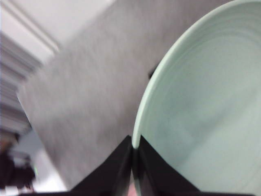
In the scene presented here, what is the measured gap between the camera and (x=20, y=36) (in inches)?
48.64

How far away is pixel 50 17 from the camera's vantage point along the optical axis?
4.241 ft

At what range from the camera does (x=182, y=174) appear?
149 millimetres

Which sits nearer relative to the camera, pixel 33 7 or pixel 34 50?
pixel 33 7

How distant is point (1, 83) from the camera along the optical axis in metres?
1.317

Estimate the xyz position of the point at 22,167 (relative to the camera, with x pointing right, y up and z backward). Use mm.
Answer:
(-302, -189, -500)

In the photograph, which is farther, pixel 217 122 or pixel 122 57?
pixel 122 57

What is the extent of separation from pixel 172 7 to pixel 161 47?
0.165 meters

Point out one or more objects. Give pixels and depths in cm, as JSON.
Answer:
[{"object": "green plate", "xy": [204, 102], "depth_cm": 15.0}]

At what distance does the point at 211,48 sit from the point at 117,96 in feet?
1.366

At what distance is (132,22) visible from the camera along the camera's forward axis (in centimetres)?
65.5

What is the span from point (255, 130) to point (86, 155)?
0.412 meters

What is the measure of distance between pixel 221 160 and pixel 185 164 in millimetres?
44

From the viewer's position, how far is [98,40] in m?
0.679

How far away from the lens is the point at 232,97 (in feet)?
0.538

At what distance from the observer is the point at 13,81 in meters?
1.374

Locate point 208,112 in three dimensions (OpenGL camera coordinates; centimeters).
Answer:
(6.3, -1.3, -15.5)

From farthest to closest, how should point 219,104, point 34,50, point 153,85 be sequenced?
point 34,50
point 219,104
point 153,85
